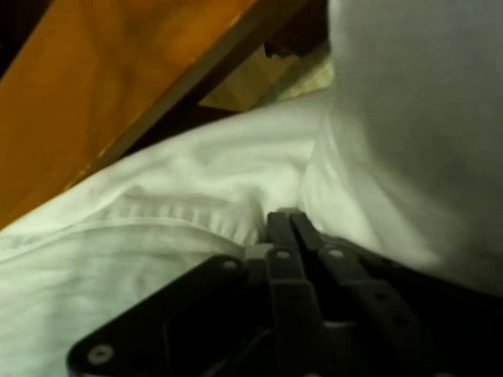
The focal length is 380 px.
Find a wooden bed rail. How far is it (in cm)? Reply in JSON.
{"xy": [56, 105], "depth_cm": 16.7}
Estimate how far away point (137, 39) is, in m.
0.142
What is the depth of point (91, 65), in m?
0.155
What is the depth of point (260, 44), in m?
0.142
